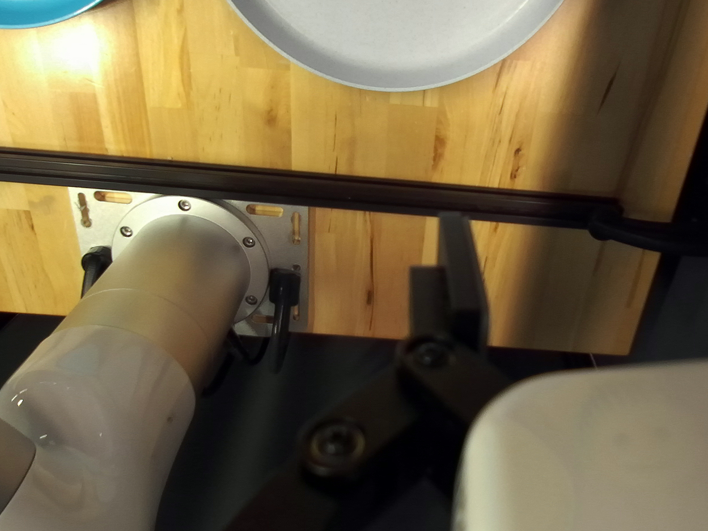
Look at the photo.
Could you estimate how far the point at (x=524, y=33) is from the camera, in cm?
38.0 centimetres
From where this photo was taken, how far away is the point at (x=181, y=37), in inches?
16.4 inches
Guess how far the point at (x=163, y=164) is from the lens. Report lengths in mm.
465 millimetres
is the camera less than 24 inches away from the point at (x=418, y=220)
Yes
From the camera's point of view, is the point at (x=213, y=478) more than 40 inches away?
No
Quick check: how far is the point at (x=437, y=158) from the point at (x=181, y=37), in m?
0.198 metres
